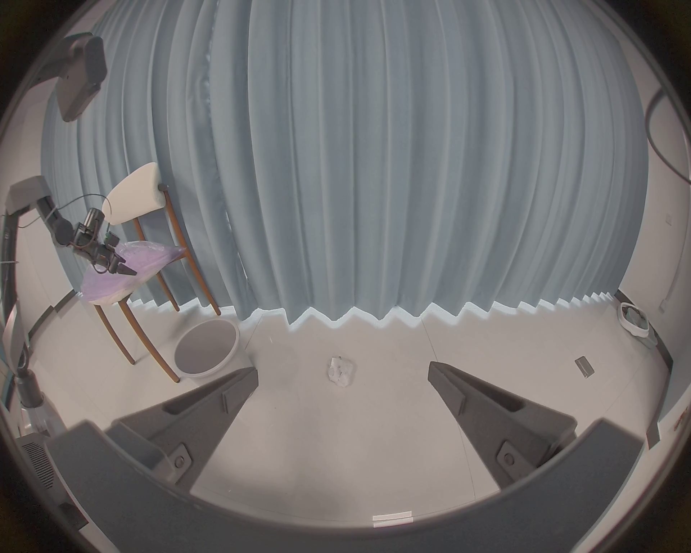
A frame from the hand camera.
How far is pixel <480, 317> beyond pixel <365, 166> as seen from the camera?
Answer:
223 millimeters.
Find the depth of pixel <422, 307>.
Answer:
769 millimeters.
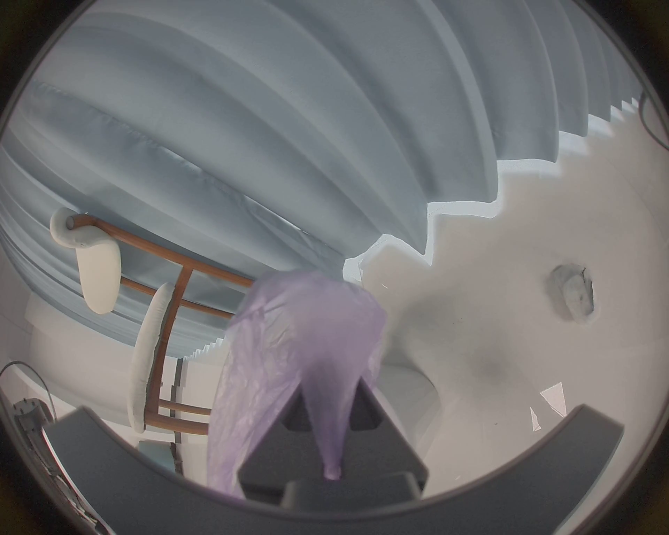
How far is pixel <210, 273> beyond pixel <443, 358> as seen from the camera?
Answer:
123 millimeters.
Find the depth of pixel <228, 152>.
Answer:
222 millimeters.
